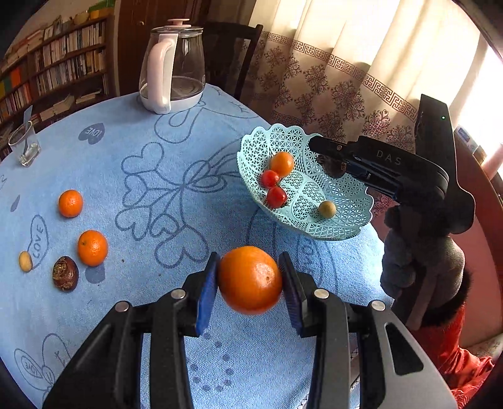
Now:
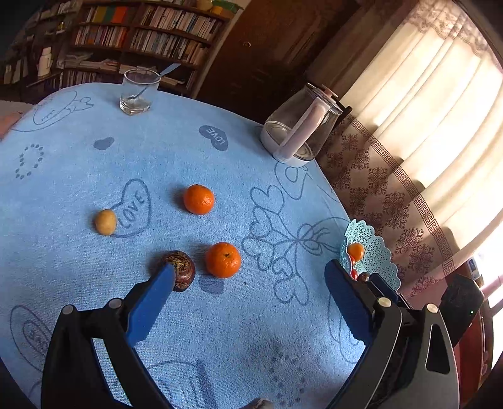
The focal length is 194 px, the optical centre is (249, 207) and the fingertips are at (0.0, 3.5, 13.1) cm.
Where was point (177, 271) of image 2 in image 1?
[57, 275]
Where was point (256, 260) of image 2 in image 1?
[130, 231]
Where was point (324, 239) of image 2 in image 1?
[228, 168]
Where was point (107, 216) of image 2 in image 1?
[21, 257]
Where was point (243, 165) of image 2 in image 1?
[117, 143]
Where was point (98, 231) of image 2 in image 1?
[24, 270]
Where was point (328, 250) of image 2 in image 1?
[236, 178]
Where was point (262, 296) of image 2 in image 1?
[142, 268]
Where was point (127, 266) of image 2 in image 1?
[43, 286]
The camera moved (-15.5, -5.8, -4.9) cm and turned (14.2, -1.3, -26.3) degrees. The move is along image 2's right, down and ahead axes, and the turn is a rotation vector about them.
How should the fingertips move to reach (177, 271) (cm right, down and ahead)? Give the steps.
In image 1: (57, 275)
Lens distortion: too large to triangulate
Depth ≈ 16.5 cm
Right of the camera ≈ -6.8 cm
Down from the camera ≈ 5.9 cm
From the fingertips = (right, down, depth) - fingertips = (-6.8, 5.9, 16.5) - (0.0, 3.5, 13.1) = (-6.8, 2.4, 3.4) cm
Between the fingers? no
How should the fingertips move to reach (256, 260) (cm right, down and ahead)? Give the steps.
In image 1: (130, 231)
Lens distortion: too large to triangulate
Depth ≈ 24.6 cm
Right of the camera ≈ 0.8 cm
Down from the camera ≈ 6.9 cm
From the fingertips = (right, down, depth) - fingertips = (0.8, 6.9, 24.6) - (0.0, 3.5, 13.1) = (0.8, 3.4, 11.5) cm
Between the fingers? no
